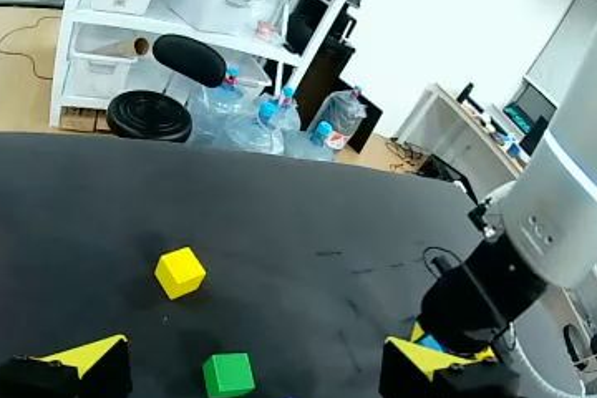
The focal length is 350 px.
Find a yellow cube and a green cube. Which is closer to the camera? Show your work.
Yellow cube: pixel (178, 272), depth ≈ 28.7 cm
Green cube: pixel (229, 373), depth ≈ 24.4 cm
Comparison: 24.4 < 28.7
Closer to the camera: green cube
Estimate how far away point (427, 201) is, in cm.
67.9
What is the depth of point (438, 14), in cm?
191.4
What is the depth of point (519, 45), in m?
2.085
